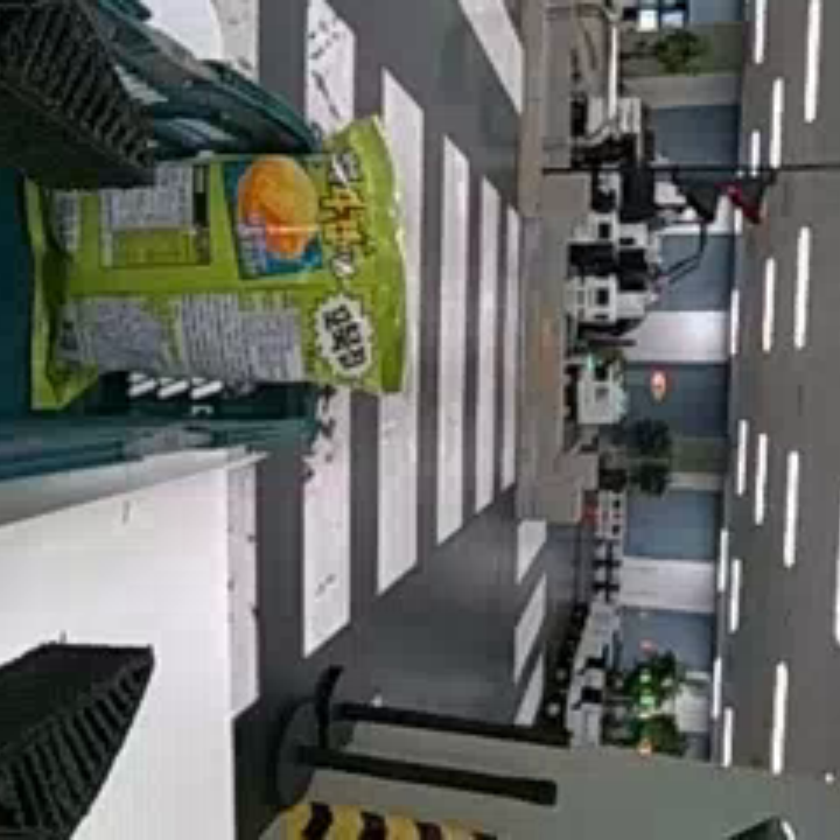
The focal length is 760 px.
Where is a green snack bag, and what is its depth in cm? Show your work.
Pixel: (222, 274)
Edges: (38, 269), (401, 254)
Size in pixels = √((401 − 38)² + (269 − 254)²) = 363 px
Physical size ≈ 22.5 cm
Distance from the camera = focal length × physical size / size in pixels = 760 × 22.5 / 363 = 47.1 cm
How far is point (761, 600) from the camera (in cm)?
975.0
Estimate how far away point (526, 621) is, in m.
7.653
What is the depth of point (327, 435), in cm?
276.6
